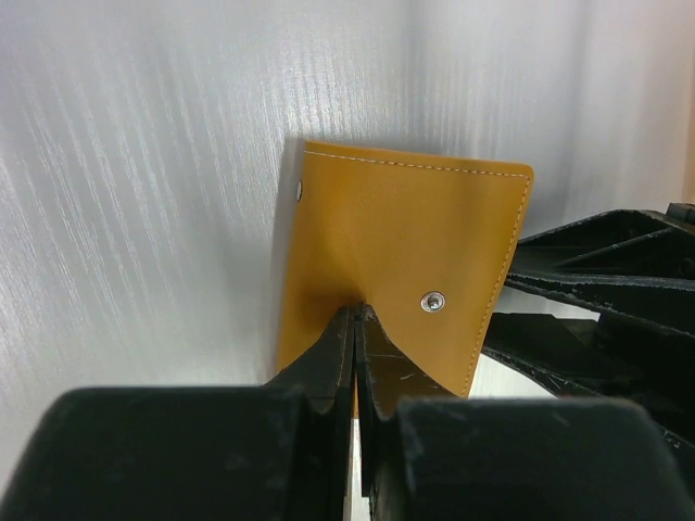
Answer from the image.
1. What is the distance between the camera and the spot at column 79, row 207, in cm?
Roughly 11.1 cm.
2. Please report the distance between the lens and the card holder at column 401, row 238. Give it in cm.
About 13.8 cm from the camera.
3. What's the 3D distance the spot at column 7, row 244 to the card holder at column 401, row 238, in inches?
Around 4.3 in.
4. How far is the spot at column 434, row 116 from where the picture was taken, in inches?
That's 6.0 in.
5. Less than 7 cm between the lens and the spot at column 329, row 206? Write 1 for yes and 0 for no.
0
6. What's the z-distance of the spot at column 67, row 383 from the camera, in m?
0.125 m from the camera.
